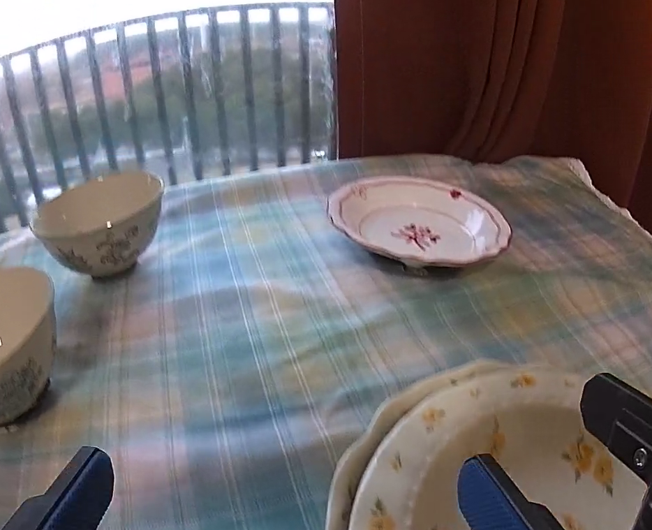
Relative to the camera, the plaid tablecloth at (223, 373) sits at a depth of 10.3in.
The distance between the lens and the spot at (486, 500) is 3.4in.
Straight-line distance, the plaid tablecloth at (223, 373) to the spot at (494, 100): 18.6in.
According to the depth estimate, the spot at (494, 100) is 19.8in from the camera.
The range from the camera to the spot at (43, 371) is 8.2in.
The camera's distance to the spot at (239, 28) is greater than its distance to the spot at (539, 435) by 14.8in.
